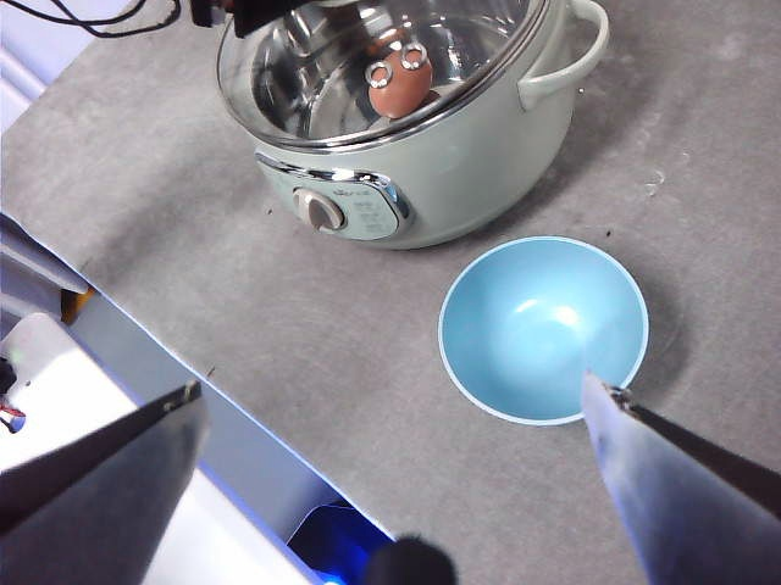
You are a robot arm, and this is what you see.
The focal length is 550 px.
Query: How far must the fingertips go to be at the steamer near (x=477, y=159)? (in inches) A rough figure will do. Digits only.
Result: 10
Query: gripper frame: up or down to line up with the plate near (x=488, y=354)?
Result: down
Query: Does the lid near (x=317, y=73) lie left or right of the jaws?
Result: left
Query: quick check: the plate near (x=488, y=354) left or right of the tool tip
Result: right
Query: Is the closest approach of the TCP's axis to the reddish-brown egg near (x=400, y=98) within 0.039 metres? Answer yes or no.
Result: No.
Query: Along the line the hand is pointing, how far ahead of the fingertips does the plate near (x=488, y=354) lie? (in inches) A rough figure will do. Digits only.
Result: 8
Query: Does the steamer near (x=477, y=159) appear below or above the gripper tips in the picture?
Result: Above.
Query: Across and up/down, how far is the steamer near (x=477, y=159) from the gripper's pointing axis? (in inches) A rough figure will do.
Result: right 2 and up 1
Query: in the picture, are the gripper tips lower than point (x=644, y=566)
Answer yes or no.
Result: No.
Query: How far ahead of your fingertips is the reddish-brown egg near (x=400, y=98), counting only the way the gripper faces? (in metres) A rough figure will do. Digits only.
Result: 0.33
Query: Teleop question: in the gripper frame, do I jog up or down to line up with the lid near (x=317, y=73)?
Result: up
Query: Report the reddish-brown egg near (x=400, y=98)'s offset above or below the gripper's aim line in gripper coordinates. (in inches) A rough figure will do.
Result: up 2
